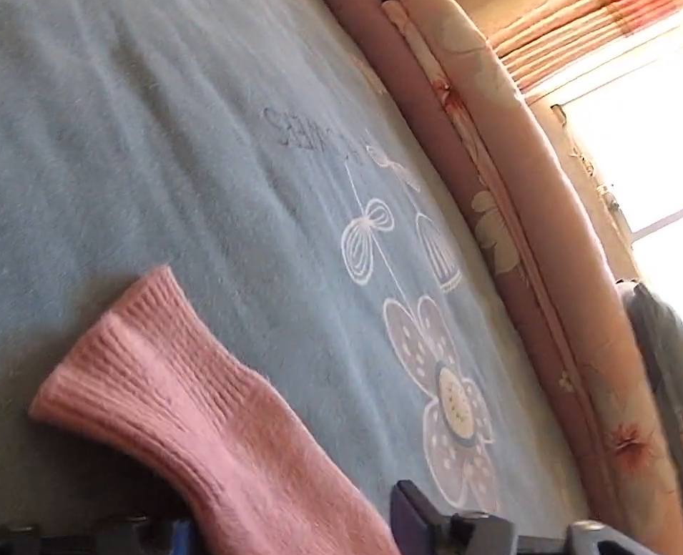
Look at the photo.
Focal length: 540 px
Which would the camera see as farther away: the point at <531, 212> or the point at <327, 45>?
The point at <531, 212>.

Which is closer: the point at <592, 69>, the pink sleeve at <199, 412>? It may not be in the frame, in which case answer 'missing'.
The pink sleeve at <199, 412>.

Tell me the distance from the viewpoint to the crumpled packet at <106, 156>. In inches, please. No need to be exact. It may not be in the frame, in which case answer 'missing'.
missing

